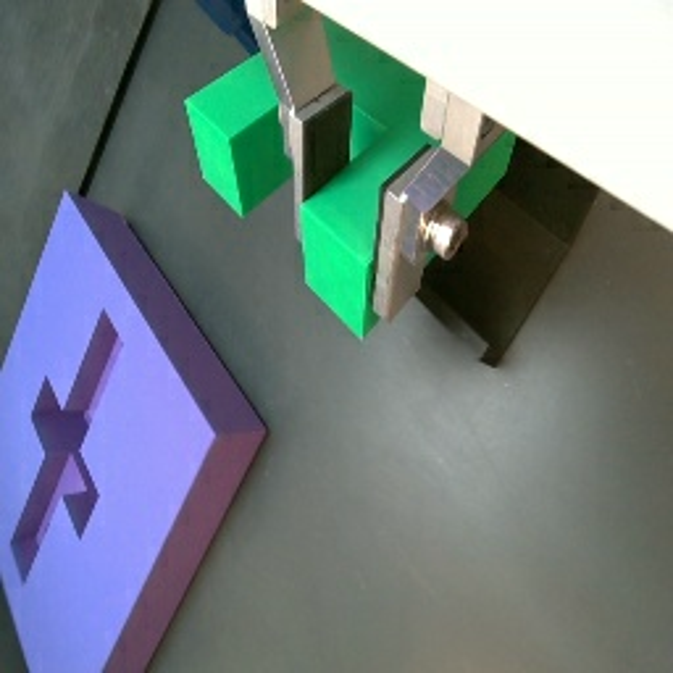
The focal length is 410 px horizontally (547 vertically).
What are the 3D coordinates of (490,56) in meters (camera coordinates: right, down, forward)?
(0.027, -0.035, 0.068)

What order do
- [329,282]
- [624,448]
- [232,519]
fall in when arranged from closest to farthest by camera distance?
1. [329,282]
2. [624,448]
3. [232,519]

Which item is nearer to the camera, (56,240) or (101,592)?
(101,592)

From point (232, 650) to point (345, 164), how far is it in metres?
0.263

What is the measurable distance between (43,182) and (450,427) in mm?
426

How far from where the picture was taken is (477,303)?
0.719ft

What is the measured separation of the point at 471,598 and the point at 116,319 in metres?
0.266

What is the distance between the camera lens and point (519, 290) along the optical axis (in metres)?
0.210

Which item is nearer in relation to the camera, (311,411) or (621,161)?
(621,161)

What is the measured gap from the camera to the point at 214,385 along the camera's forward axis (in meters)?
0.278

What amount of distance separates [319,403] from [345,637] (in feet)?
0.354

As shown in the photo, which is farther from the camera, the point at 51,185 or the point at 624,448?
the point at 51,185

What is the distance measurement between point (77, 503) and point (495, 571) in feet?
0.981

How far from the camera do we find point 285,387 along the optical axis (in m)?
0.283

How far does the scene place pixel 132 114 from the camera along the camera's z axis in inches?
15.56

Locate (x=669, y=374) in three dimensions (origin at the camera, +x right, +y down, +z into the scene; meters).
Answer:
(0.153, 0.012, 0.183)

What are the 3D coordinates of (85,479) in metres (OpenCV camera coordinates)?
(-0.200, 0.086, 0.335)

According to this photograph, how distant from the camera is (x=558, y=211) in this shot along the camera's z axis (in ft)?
0.639

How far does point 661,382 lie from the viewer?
0.603 feet

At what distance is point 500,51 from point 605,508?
7.32 inches

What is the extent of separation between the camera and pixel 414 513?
23.4 cm

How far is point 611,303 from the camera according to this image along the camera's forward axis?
195mm

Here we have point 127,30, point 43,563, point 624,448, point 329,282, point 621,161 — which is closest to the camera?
point 621,161
